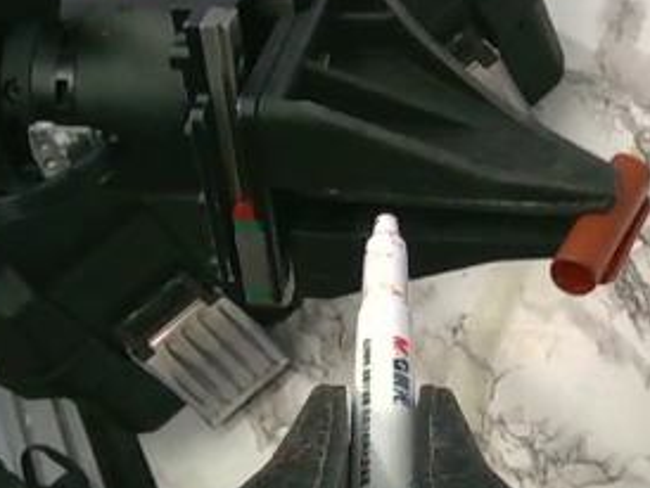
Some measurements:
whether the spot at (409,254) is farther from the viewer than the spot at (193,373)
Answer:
No
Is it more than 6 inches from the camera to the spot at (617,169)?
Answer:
Yes
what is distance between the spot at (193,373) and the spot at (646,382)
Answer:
It's about 10.8 inches.
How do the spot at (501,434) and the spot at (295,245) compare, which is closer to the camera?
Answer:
The spot at (295,245).
